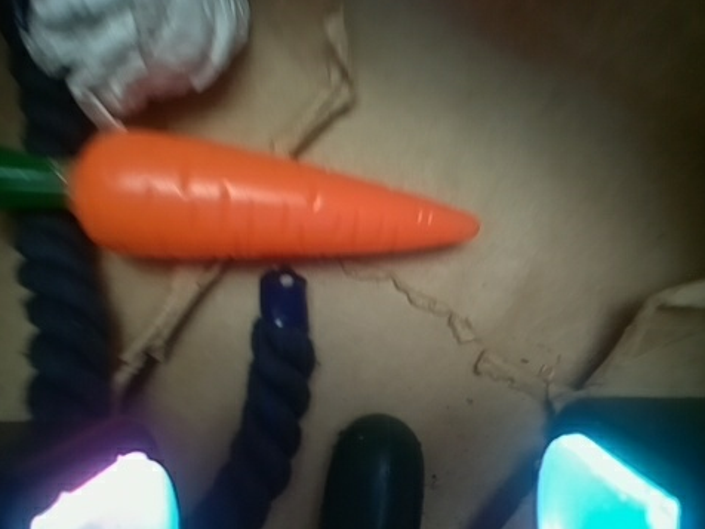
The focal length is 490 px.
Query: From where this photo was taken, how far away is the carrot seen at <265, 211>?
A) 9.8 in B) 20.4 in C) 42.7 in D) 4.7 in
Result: D
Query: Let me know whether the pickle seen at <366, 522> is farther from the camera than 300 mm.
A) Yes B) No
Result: B
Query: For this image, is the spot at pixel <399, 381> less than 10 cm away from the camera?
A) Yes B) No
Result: B
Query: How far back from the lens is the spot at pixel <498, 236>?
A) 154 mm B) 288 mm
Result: A
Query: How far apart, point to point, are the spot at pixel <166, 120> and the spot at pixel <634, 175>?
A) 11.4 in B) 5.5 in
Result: B
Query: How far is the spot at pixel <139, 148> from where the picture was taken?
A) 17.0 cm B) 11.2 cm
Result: B
